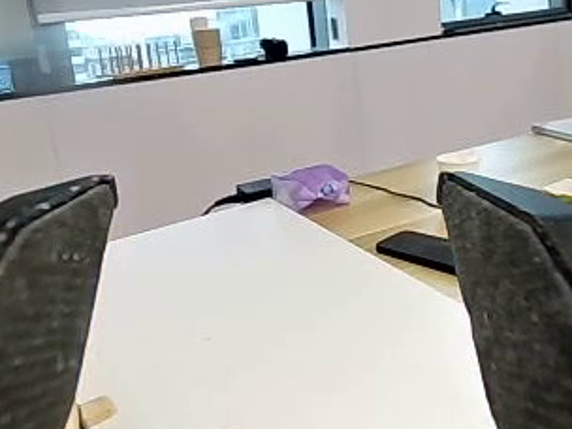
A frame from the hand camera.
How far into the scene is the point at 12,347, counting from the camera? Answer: around 6.6 centimeters
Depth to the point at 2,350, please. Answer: around 6.5 centimeters
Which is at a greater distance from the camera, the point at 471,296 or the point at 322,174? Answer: the point at 322,174
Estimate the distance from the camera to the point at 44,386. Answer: around 7.5 centimeters
